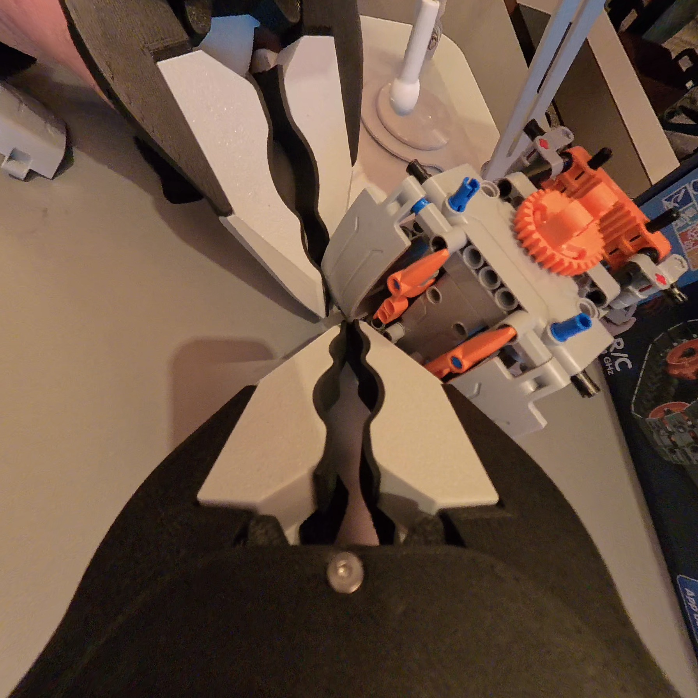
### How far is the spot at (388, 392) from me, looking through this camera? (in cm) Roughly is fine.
9 cm.

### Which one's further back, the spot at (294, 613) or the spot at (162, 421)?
The spot at (162, 421).

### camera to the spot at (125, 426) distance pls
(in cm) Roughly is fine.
14 cm.

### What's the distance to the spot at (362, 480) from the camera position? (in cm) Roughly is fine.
15 cm.

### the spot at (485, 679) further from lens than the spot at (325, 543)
No.

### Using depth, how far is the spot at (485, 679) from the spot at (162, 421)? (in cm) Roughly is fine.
14 cm.

